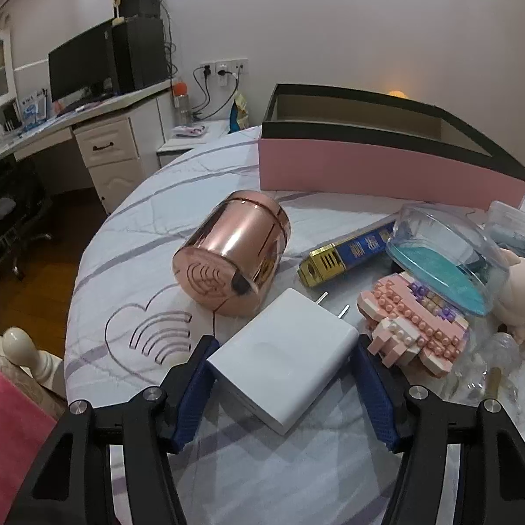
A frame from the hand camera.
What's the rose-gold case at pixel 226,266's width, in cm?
4.0
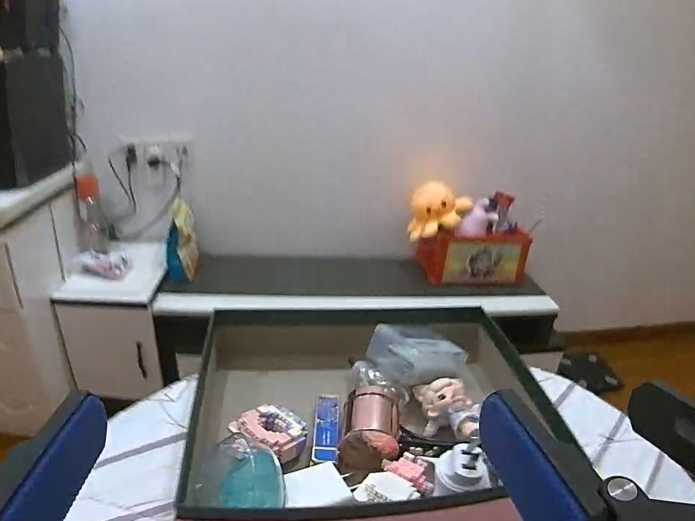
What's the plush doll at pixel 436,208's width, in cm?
14.8
